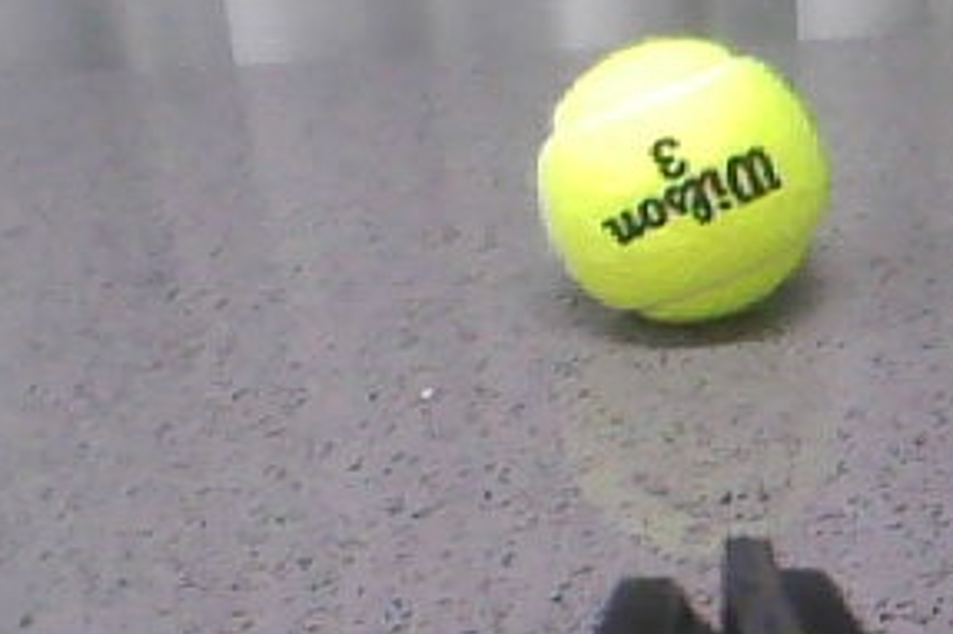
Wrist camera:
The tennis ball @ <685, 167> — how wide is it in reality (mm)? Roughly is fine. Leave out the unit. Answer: 63
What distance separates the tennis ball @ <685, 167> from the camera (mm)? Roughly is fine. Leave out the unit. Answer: 360
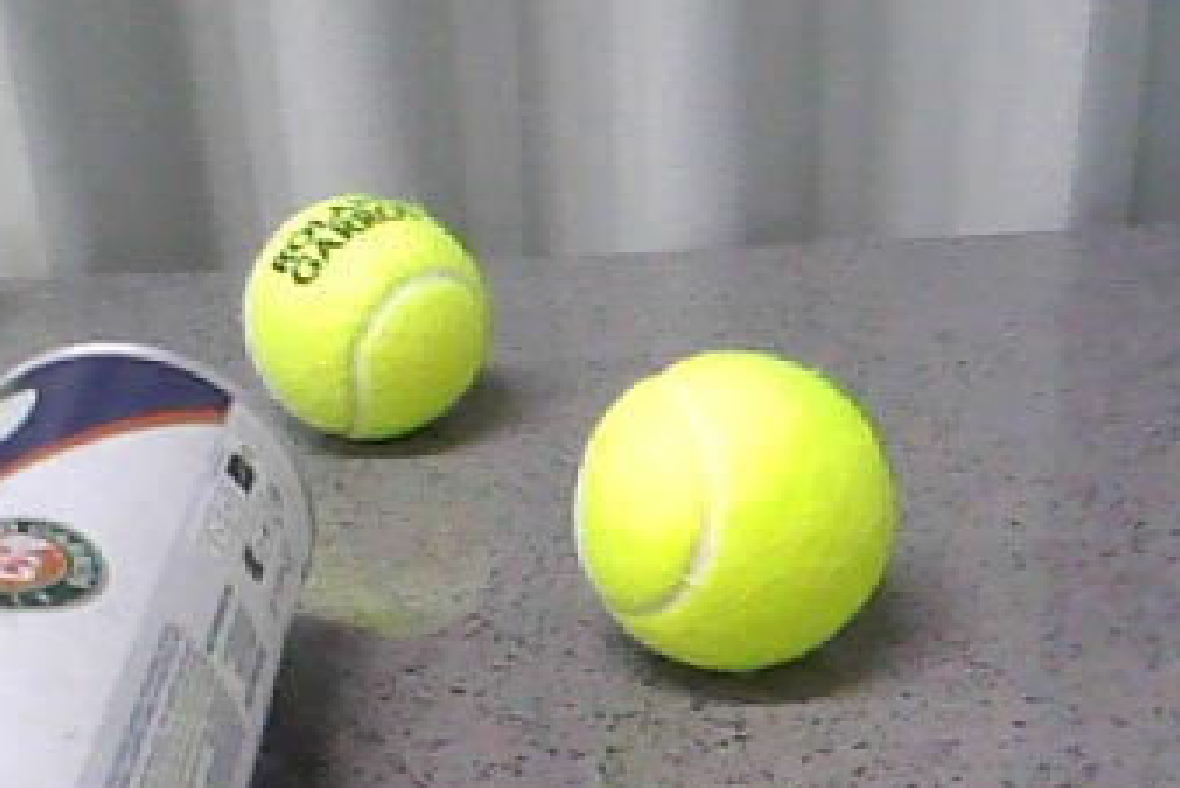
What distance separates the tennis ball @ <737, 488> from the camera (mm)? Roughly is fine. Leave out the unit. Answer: 334
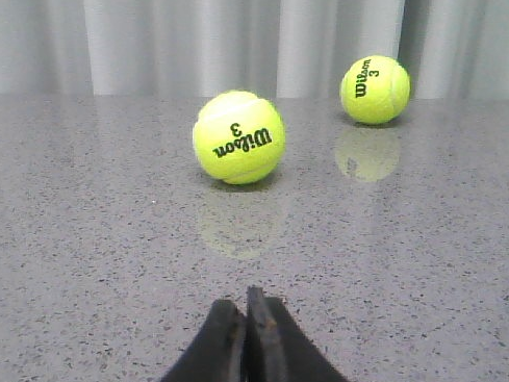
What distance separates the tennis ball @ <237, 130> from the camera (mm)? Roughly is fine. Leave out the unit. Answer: 351
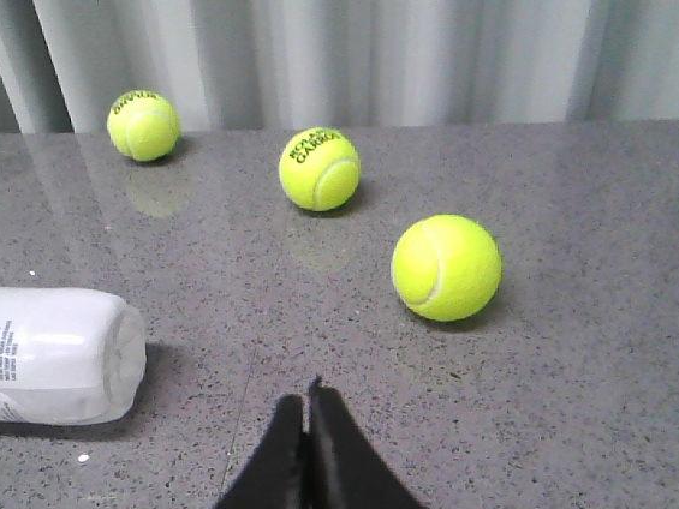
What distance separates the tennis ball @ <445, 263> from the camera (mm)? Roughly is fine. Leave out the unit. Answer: 347
